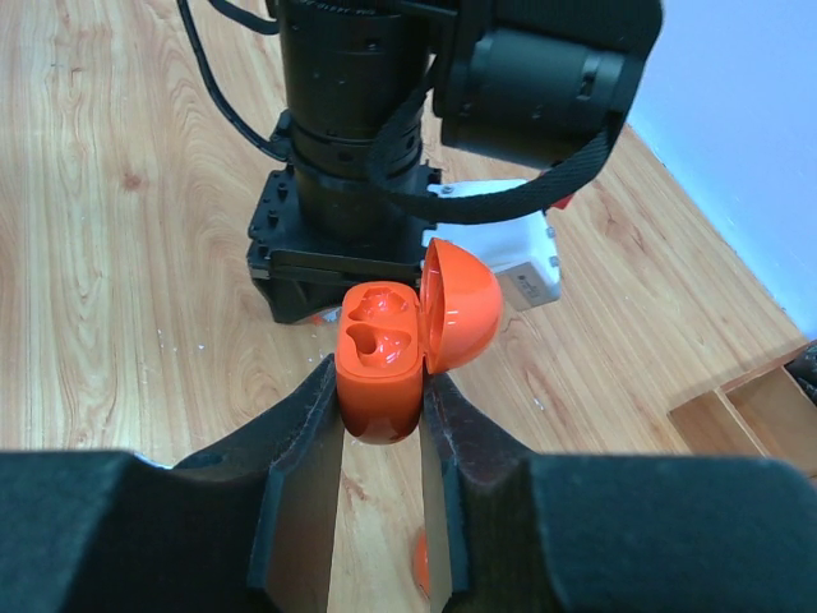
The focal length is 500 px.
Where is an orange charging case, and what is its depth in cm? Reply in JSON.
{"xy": [396, 328], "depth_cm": 12.1}
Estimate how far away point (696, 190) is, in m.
0.615
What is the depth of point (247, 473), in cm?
6.6
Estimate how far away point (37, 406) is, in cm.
25.5
